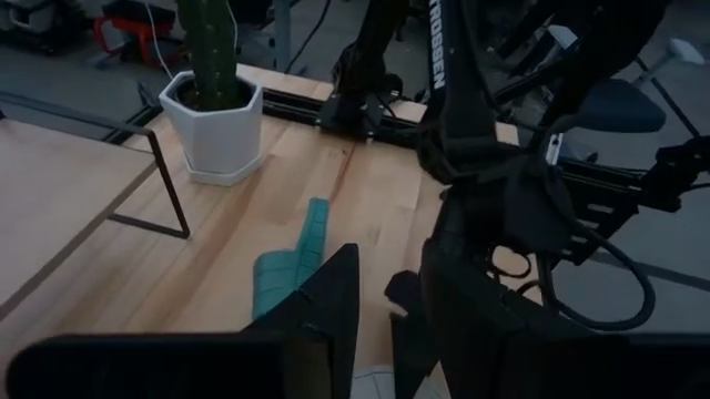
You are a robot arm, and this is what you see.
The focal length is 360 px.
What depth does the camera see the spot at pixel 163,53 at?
263.5 cm
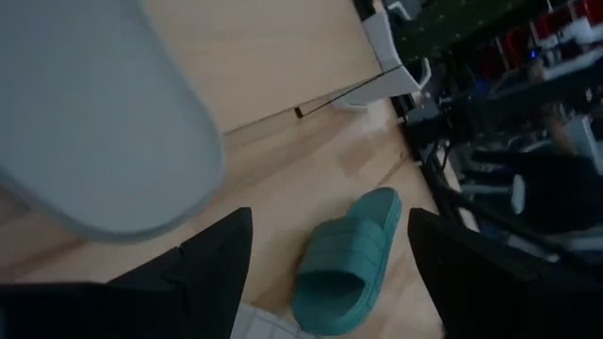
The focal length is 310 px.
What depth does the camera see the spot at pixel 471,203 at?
71.3 cm
